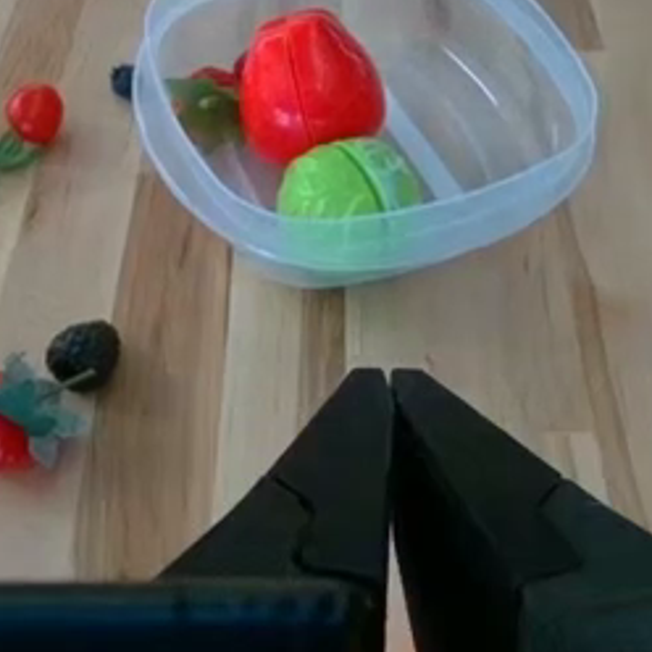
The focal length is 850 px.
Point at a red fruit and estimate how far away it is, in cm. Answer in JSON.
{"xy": [35, 109], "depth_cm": 36.3}
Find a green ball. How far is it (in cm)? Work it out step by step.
Position in the image: (350, 180)
Edges: (282, 178), (416, 178)
Size in pixels = 416 - 282 = 134 px
Physical size ≈ 4.9 cm
Depth = focal length · physical size / size in pixels = 850 · 4.9 / 134 = 31.1 cm
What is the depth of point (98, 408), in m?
0.298
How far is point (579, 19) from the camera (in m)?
0.446
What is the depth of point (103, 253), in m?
0.340
